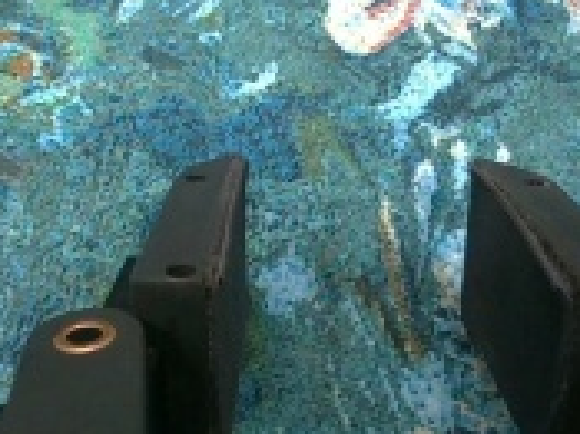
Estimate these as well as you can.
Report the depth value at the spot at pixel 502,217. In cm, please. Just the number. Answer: 8.2
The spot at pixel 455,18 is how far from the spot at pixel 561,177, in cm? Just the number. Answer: 4.3
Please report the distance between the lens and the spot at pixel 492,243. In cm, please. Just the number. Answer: 8.5
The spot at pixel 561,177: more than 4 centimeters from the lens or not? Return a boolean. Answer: true
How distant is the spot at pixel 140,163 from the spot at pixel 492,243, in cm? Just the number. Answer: 5.4
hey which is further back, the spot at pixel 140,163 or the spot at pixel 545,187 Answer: spot at pixel 140,163
